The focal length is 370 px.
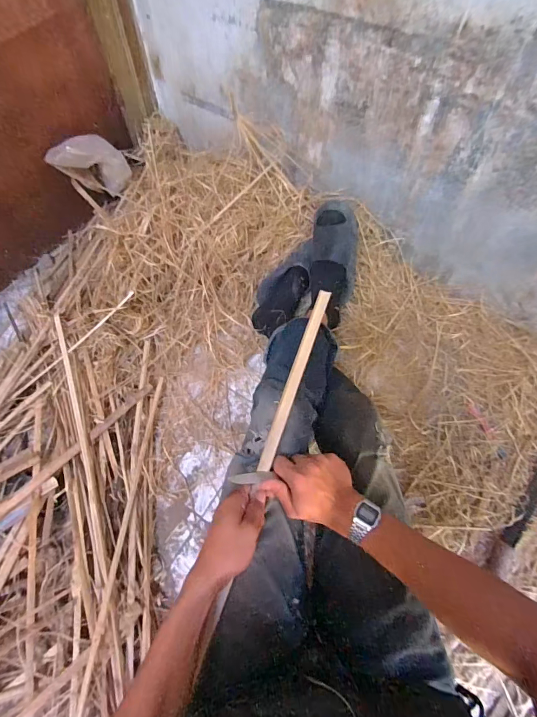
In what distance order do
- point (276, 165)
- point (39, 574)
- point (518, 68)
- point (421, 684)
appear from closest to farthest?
point (421, 684), point (518, 68), point (39, 574), point (276, 165)

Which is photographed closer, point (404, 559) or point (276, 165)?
point (404, 559)

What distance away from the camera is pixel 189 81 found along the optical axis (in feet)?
3.394

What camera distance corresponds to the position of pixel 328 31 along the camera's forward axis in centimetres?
76.9

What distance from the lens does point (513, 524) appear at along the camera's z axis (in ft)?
2.600

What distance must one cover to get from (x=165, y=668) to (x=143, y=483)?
0.494 m

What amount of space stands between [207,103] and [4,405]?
38.67 inches

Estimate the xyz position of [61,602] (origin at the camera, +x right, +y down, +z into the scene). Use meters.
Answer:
(-0.409, 0.481, 0.719)

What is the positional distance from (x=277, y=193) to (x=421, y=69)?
42.9cm

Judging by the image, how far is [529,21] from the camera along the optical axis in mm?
610

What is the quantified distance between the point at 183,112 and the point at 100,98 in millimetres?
241

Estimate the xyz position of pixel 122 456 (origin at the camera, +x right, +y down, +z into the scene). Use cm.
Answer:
(-35.1, 23.4, 87.3)

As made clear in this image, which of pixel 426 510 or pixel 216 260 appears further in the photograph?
pixel 216 260

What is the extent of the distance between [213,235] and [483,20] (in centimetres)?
69.1

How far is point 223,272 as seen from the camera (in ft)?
3.386

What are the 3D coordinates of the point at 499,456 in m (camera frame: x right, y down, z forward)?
(0.550, 0.233, 0.874)

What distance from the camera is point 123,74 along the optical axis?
1048 millimetres

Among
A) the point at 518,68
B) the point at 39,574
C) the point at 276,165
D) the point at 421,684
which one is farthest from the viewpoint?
the point at 276,165

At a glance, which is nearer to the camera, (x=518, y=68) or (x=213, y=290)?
(x=518, y=68)

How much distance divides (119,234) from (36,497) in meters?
0.685

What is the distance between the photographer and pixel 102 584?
2.399 ft

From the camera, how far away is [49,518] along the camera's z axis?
80.3 cm

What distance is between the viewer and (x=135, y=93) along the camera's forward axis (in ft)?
3.559
